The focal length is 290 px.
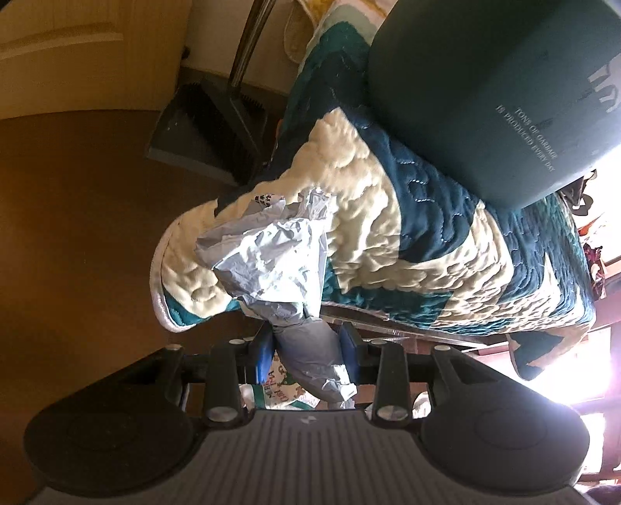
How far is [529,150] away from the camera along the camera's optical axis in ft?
0.472

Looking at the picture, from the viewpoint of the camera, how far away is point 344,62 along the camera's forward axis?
207 millimetres

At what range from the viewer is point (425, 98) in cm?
15.4

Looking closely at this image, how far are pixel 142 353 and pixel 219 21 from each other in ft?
2.134

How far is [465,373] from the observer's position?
74 millimetres

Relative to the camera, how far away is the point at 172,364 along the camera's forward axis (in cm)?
7.6

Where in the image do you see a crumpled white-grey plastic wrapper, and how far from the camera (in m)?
(271, 256), 0.110 m

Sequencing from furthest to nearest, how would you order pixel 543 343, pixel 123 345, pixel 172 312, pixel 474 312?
1. pixel 543 343
2. pixel 123 345
3. pixel 474 312
4. pixel 172 312

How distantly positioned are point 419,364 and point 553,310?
374mm

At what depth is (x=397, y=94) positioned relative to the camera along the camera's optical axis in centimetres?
17.0

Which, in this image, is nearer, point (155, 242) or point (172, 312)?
point (172, 312)

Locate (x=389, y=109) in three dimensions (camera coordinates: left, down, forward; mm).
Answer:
(-57, -104, 179)

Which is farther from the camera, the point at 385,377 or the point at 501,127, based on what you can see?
the point at 501,127

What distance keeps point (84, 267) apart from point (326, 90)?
1.541 ft

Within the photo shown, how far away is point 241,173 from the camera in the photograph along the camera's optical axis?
0.563 m

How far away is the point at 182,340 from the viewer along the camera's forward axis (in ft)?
1.419

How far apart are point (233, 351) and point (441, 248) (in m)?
0.176

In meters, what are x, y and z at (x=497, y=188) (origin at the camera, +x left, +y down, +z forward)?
(-0.155, -0.057, 0.196)
